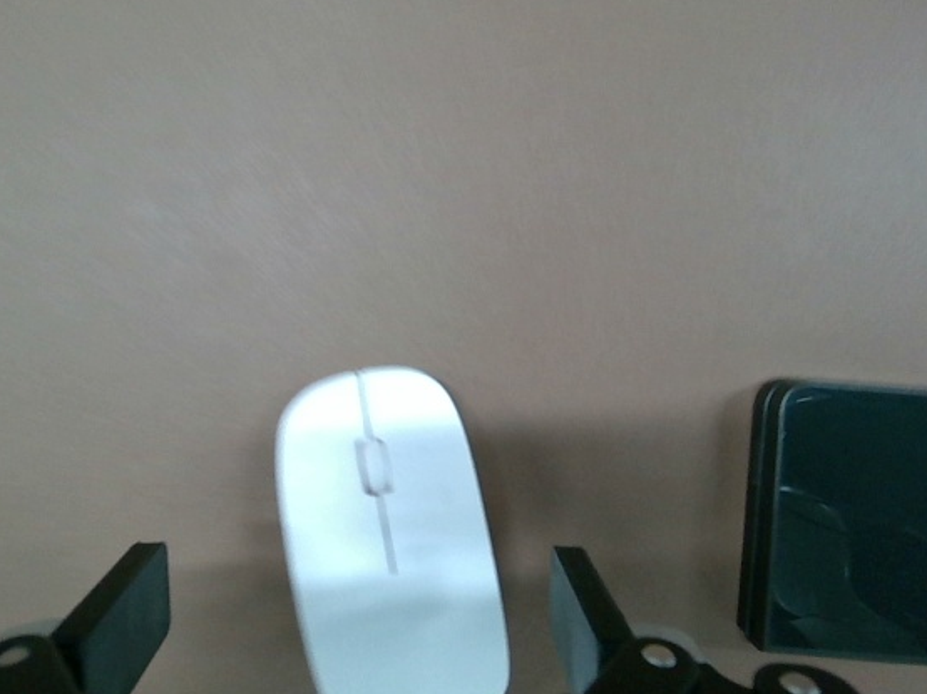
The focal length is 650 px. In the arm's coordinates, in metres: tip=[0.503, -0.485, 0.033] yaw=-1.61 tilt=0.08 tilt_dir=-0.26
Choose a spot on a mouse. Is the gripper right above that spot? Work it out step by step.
Mouse: pixel (394, 581)
Spot straight below the gripper: (365, 530)
Offset right in the picture ≈ 0.008 m
Offset up in the picture ≈ -0.015 m
Picture right, in the arm's axes = (cos(yaw), sin(yaw)) = (cos(-1.61), sin(-1.61)) = (-0.039, -0.999)
Picture up, in the arm's axes = (-sin(yaw), cos(yaw)) = (0.999, -0.039)
Move = offset right × picture right + offset up × picture up = 0.008 × (-0.039, -0.999) + (-0.015) × (0.999, -0.039) = (-0.015, -0.007) m
Target = tip + move = (0.503, -0.485) + (-0.015, -0.007) = (0.488, -0.492) m
Length of the move = √((-0.015)² + (-0.007)²) = 0.017 m
Lined up (within 0.02 m)? 0.017 < 0.02, so yes
